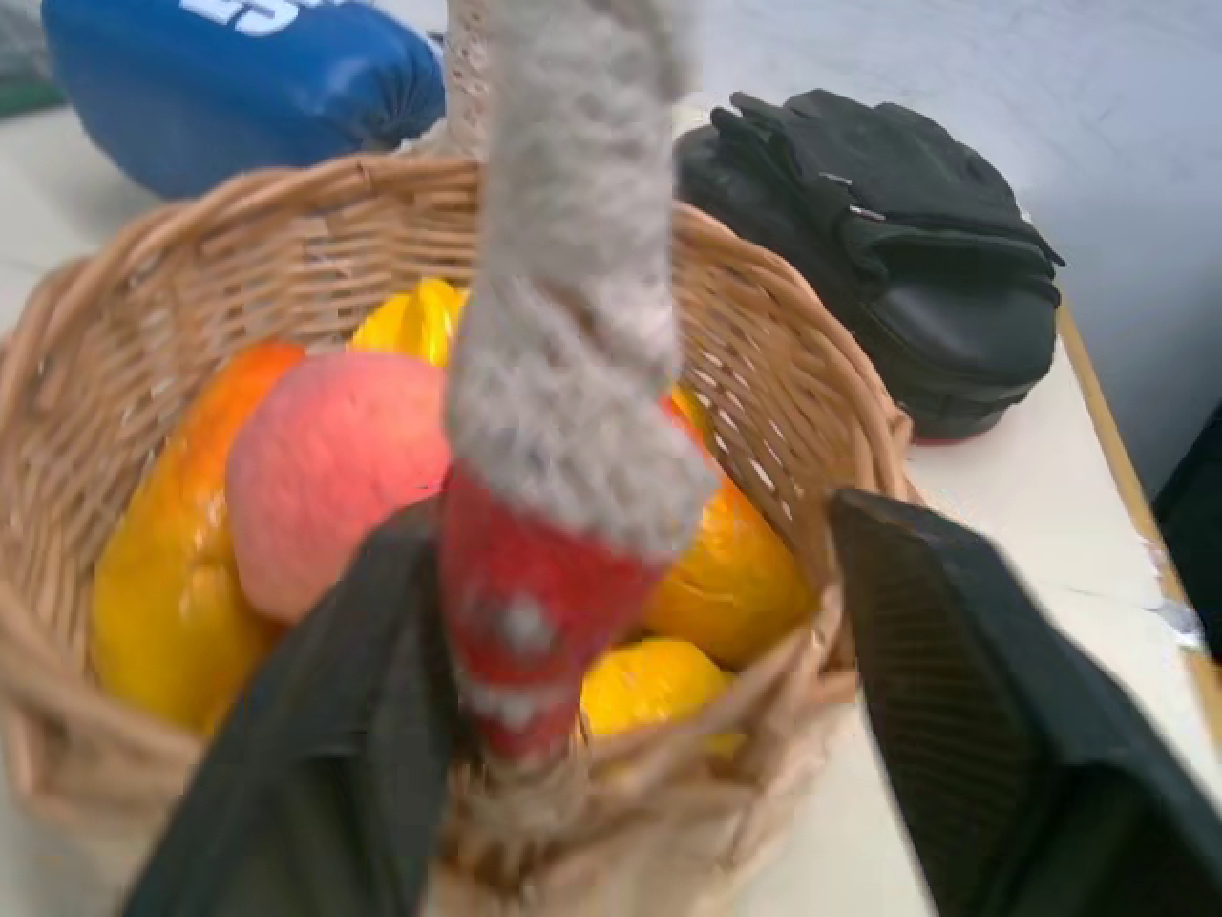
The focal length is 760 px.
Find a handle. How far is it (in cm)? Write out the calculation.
Position in the image: (554, 442)
Opposite edges: (450, 375), (669, 385)
Span in the image = sqrt((669 - 450)^2 + (385 - 375)^2) = 219 px
True span: about 1.8 cm
Distance = focal length * true span / span in the image = 760 * 1.8 / 219 = 6.2 cm
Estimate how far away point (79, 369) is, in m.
0.173
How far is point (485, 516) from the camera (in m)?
0.060
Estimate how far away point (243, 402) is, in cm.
18.3
